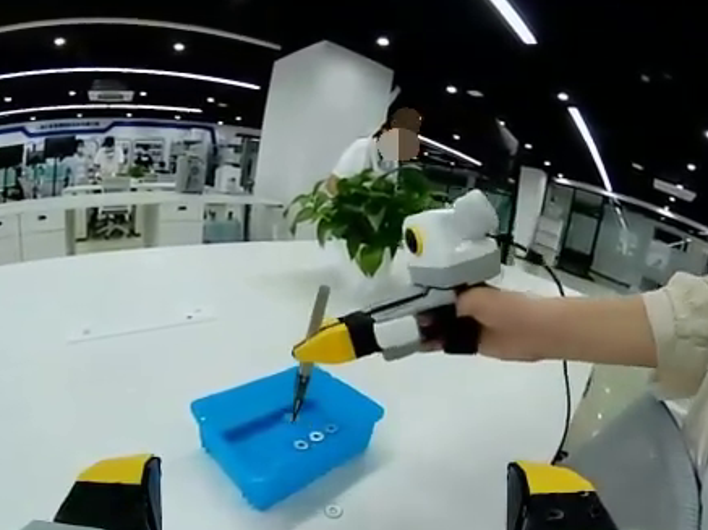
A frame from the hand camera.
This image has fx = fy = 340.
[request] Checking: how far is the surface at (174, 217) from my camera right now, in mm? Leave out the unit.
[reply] 2388
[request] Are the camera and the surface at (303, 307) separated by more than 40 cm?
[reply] Yes
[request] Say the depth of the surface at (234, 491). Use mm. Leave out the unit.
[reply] 244
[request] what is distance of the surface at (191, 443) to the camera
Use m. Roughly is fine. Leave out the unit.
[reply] 0.29
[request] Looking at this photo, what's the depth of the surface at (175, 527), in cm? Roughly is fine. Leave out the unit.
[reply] 19
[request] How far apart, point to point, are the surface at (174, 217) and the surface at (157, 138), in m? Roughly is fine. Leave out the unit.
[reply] 3.53
